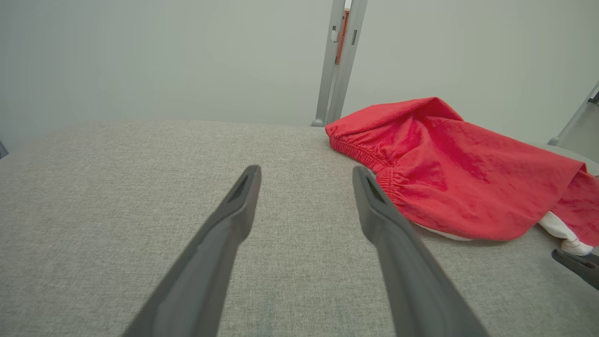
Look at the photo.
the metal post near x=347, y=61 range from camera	63 centimetres.
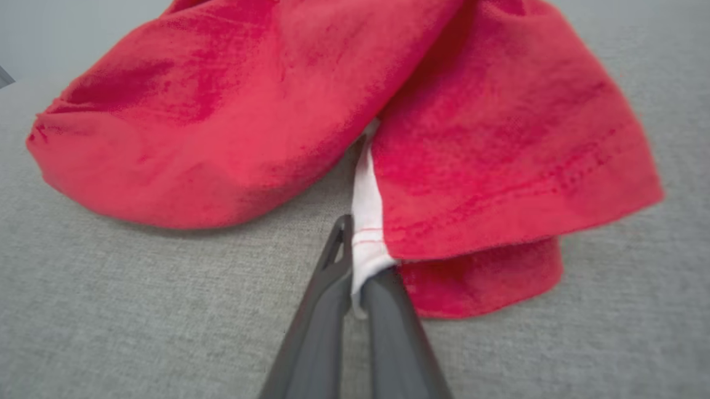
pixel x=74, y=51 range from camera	71 centimetres.
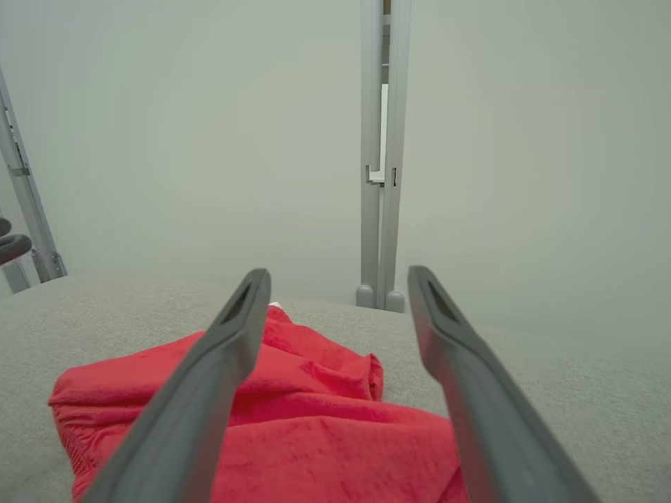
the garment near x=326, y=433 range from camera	21 centimetres.
